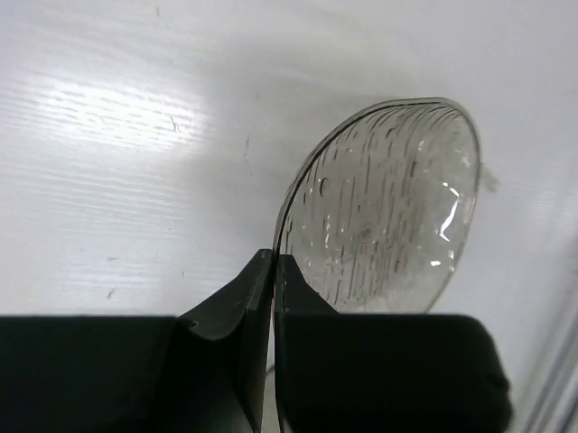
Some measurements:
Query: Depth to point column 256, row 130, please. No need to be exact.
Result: 220 millimetres
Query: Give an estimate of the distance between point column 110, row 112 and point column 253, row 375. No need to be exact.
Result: 183 millimetres
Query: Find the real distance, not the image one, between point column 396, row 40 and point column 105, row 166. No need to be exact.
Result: 194 millimetres
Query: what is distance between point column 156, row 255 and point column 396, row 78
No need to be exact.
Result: 193 millimetres
